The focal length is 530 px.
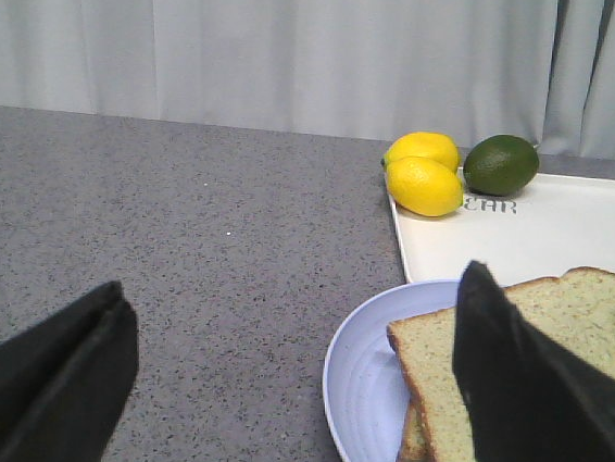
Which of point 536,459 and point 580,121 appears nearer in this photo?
point 536,459

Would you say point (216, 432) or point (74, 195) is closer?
point (216, 432)

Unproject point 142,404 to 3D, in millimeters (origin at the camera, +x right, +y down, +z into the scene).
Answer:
(-99, 104, 327)

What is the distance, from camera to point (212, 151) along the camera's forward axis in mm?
660

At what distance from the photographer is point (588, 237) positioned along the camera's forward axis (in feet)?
1.764

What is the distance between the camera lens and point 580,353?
12.17 inches

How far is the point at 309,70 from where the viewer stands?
691 mm

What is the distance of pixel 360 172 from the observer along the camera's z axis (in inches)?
25.13

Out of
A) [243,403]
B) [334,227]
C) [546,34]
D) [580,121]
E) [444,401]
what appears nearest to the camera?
[444,401]

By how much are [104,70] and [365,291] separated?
48.7 centimetres

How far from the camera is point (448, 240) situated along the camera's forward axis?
0.515m

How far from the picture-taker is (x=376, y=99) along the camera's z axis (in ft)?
2.325

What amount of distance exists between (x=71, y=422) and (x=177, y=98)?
681 millimetres

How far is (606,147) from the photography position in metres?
0.727

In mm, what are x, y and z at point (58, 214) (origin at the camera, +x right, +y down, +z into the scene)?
(-235, -16, 506)

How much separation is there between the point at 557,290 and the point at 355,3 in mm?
447

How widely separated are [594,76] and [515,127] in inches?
4.38

